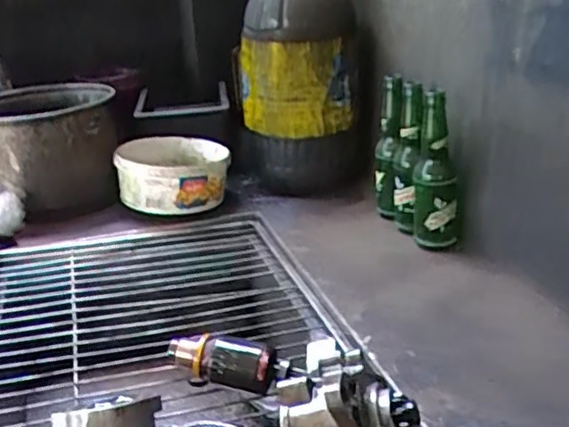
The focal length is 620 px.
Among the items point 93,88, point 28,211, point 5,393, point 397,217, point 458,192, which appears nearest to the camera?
point 5,393

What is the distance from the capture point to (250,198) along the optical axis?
1.118 meters

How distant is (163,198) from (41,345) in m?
0.346

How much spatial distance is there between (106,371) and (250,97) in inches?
21.59

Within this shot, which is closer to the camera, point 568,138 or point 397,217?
point 568,138

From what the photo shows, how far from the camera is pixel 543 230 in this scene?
820 mm

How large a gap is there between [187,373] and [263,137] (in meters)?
0.506

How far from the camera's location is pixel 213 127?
1.152 meters

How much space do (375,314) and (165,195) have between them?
16.92 inches

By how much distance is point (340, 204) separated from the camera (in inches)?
42.00

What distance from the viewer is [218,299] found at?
83.8cm

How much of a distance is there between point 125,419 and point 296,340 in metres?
0.259

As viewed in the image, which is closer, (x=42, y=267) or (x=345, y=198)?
(x=42, y=267)

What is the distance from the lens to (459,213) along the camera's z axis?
863mm

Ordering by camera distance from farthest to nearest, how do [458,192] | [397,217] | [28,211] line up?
1. [28,211]
2. [397,217]
3. [458,192]

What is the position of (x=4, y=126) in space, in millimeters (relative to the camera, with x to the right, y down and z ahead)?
(-453, -141, 985)

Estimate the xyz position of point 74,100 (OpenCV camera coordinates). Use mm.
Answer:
(-400, -216, 1170)

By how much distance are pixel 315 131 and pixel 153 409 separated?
61.1 centimetres

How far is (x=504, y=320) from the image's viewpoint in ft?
2.386

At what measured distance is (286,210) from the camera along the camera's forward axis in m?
1.080

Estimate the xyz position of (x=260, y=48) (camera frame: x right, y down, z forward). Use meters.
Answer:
(-0.038, -0.261, 0.990)

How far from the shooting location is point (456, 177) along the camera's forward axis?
841mm

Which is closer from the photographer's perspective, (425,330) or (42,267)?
(425,330)
